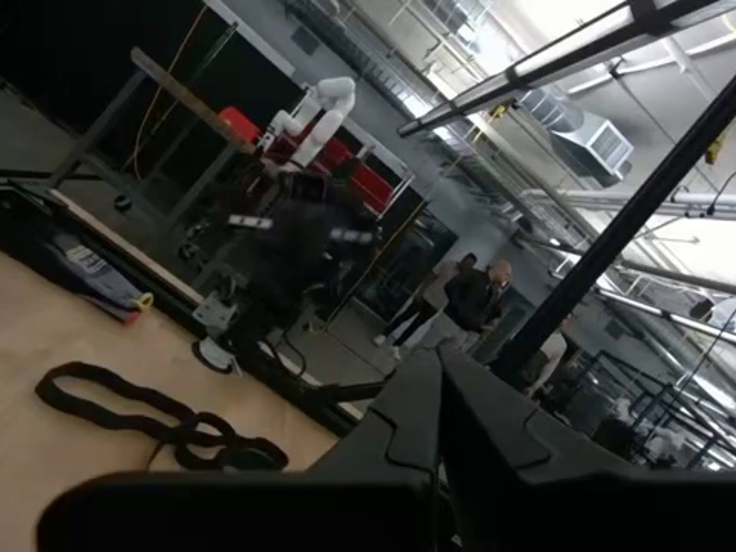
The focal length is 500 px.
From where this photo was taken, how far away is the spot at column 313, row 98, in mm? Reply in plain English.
In this image, the depth of the spot at column 313, row 98 is roughly 2776 millimetres.
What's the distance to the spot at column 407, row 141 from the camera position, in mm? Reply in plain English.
From where the picture was taken, the spot at column 407, row 141 is about 4797 millimetres away.
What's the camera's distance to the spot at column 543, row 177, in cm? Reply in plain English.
From the viewpoint of this photo, the spot at column 543, row 177 is 466 centimetres away.
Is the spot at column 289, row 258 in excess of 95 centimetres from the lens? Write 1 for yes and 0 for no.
0
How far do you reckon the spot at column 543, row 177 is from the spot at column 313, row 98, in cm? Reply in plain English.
Taking depth into account, the spot at column 543, row 177 and the spot at column 313, row 98 are 273 centimetres apart.
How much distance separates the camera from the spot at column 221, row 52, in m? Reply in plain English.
The z-distance from the camera to the spot at column 221, row 52 is 4.23 metres.
